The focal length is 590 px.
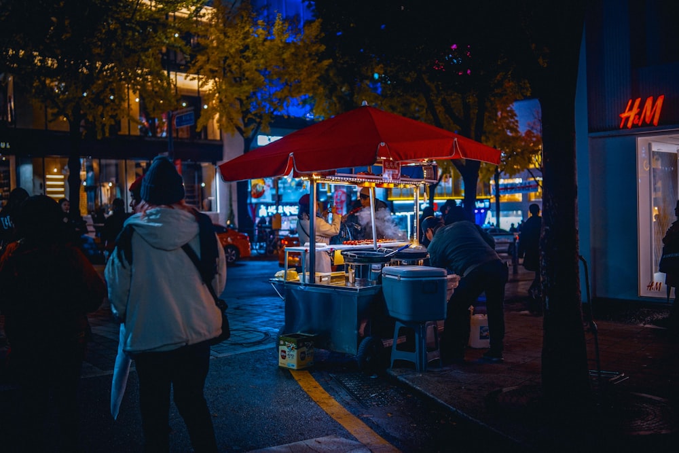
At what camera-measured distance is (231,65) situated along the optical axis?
21.8 meters

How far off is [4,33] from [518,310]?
1318 centimetres

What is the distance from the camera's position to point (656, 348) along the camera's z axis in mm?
7219

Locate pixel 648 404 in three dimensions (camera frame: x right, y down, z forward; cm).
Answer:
(264, 152, 504)

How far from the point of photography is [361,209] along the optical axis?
9.80 m

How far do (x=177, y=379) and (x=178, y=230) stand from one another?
84 centimetres

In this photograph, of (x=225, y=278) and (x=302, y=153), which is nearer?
(x=225, y=278)

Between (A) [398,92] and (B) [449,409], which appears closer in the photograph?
(B) [449,409]

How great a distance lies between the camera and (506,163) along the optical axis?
21.5 m

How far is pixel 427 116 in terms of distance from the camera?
1850cm

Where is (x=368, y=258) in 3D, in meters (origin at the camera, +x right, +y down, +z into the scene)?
(0.33, 0.37, 6.85)

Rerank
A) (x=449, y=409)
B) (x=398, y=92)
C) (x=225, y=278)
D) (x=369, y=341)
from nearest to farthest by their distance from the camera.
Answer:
(x=225, y=278)
(x=449, y=409)
(x=369, y=341)
(x=398, y=92)

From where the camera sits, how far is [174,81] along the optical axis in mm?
27438

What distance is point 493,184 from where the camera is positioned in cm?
4638

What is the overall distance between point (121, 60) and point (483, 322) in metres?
12.7

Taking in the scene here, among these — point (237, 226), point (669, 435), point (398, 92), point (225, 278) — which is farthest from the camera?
point (237, 226)

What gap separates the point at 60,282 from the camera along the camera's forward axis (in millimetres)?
3635

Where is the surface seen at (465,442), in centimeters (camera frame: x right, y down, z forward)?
(98, 167, 458)

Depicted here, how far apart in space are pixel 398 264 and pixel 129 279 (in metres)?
4.70

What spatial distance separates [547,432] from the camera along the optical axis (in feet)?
14.7

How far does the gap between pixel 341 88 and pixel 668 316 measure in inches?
489

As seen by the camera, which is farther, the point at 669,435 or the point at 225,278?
the point at 669,435

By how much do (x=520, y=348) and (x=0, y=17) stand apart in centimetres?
1385
